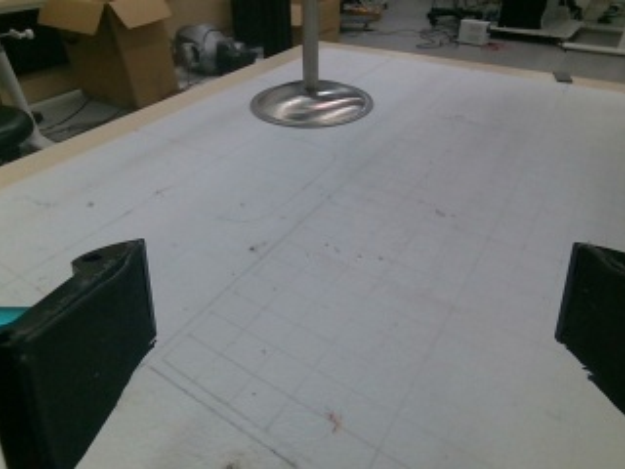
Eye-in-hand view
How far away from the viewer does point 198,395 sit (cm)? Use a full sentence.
Looking through the camera, point 198,395 is about 21.2 centimeters away.
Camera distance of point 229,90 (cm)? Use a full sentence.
Judging by eye, point 229,90 is 56.4 centimeters from the camera.
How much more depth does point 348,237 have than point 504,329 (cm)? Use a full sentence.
Compared with point 504,329, point 348,237 is farther from the lens by 7.0 centimeters.
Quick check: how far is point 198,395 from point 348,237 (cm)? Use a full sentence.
The real-world distance between point 198,395 and point 348,237 is approximately 15.2 centimeters.
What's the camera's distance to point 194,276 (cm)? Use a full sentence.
The camera's distance to point 194,276 comes out to 28.1 centimeters.
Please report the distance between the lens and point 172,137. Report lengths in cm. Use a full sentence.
Measured from the camera, point 172,137 is 45.5 centimeters away.
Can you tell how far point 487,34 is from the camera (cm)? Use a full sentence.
Seen from the camera, point 487,34 lies at a depth of 291.9 centimeters.
